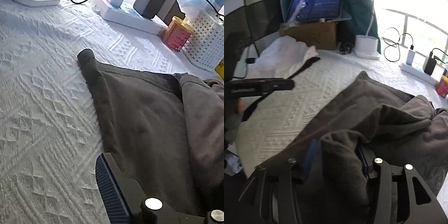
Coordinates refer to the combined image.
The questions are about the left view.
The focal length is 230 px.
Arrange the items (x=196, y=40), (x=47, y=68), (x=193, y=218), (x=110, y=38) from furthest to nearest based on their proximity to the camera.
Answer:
1. (x=196, y=40)
2. (x=110, y=38)
3. (x=47, y=68)
4. (x=193, y=218)

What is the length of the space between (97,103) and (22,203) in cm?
13.2

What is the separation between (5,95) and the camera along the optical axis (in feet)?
0.615

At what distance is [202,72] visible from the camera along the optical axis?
512mm

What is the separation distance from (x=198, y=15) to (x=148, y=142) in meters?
0.393

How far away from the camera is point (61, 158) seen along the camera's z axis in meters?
0.181

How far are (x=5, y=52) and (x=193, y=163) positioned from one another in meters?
0.238

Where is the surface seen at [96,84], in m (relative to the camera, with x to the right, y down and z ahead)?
(-0.016, -0.030, 0.255)

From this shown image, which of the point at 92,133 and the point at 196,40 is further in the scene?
the point at 196,40

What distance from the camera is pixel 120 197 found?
88 millimetres

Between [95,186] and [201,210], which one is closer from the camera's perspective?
[95,186]

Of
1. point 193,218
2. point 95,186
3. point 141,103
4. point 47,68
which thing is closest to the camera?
point 193,218

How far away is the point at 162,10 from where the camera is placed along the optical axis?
0.590 metres

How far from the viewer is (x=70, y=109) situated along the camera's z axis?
221 mm

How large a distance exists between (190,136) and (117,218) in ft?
0.684

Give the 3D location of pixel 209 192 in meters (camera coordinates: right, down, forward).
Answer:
(0.108, 0.083, 0.221)

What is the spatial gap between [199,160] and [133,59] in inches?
7.60

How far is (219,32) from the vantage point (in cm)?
45.4

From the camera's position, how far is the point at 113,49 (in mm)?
351

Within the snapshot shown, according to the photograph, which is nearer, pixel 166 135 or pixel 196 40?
pixel 166 135

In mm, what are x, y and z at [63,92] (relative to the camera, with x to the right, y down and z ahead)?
(-49, -20, 231)

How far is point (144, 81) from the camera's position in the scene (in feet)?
1.034

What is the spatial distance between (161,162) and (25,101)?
0.468ft
